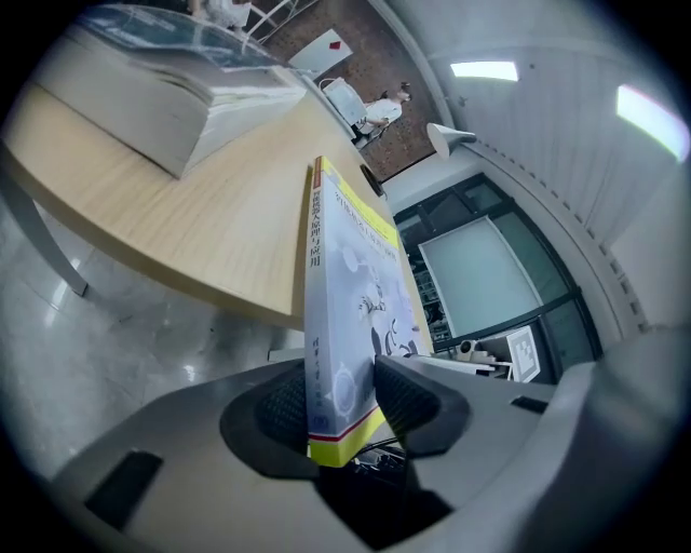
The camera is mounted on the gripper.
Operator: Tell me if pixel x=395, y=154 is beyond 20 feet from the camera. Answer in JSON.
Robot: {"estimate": false}
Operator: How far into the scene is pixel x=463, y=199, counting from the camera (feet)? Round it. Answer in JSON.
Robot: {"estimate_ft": 8}
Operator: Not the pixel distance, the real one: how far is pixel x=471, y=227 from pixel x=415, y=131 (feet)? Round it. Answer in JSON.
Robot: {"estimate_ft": 8}
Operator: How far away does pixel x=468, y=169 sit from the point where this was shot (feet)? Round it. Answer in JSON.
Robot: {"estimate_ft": 7}
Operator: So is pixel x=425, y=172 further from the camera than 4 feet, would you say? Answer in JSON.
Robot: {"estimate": true}
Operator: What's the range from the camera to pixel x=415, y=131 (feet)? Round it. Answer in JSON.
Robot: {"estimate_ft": 8}
